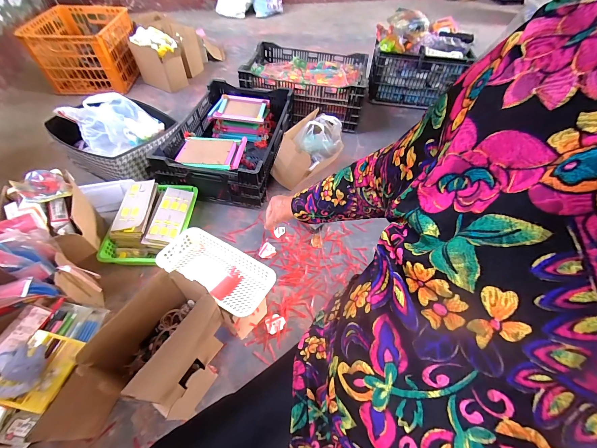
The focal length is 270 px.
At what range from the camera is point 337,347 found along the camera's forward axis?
23.0 centimetres

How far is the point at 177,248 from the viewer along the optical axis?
0.674m

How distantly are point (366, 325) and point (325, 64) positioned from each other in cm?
162.0

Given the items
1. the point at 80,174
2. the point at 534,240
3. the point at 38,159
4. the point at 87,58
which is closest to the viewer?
the point at 534,240

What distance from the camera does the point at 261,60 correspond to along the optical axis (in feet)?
4.917

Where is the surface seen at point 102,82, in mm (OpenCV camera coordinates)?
(-1165, -841, 1573)

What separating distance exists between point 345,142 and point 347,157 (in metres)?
0.090

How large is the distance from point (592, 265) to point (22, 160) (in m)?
1.912

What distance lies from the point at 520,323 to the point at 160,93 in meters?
1.938

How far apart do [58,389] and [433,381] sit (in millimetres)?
610

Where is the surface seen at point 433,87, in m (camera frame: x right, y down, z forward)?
(0.760, -0.768, 1.490)

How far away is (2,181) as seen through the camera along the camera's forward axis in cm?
116.4

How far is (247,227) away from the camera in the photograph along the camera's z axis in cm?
98.4

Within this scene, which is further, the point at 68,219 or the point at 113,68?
the point at 113,68

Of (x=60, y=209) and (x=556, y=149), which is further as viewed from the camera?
(x=60, y=209)

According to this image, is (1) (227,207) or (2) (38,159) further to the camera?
(2) (38,159)

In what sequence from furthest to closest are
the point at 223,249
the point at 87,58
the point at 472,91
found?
the point at 87,58
the point at 223,249
the point at 472,91

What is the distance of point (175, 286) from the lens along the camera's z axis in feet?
1.888

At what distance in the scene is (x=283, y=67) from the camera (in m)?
1.440

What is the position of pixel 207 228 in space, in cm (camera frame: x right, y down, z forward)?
(-33.1, 1.5, 97.1)

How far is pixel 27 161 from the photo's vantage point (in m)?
1.291

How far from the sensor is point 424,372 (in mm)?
170

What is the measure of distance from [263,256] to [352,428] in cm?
71.6
